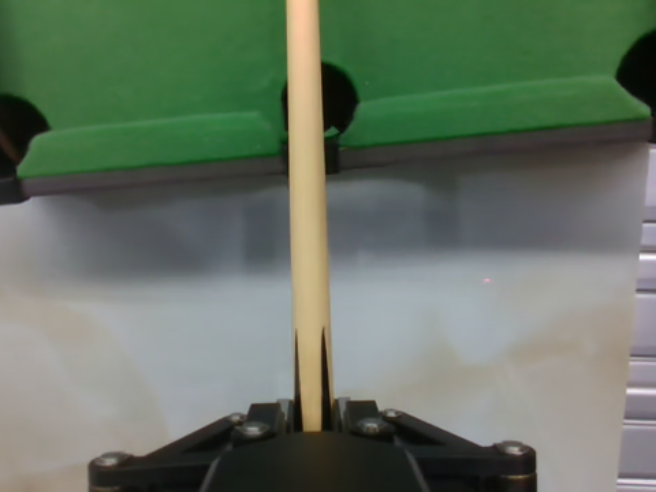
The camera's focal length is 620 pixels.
- What's the depth of the surface at (388,286) in this frame (cm)? Tell me briefly.
- The z-distance from the camera to the surface at (388,286) is 35.1 centimetres.
- Depth reading at the surface at (602,458) (cm)? Tell me briefly.
- Measured from the camera, the surface at (602,458) is 36.6 centimetres away.
- Say the depth of the surface at (222,161). Give it in cm. Tell me briefly.
- In this image, the depth of the surface at (222,161) is roughly 27.0 centimetres.
- is the surface at (320,263) more distant from the lens than the surface at (636,196)
- no
- What's the as-the-crow-flies distance from the surface at (636,196) to the surface at (388,286) (cm)? Tell me briefly.
- The surface at (636,196) and the surface at (388,286) are 13.9 centimetres apart.
- Give me the depth of the surface at (332,245). Give it in cm. Tell me briefly.
- Looking through the camera, the surface at (332,245) is about 34.8 centimetres away.
- I want to know how far the surface at (640,376) is from the camera. Give it in cm. Tell me briefly.
- The surface at (640,376) has a depth from the camera of 35.4 centimetres.
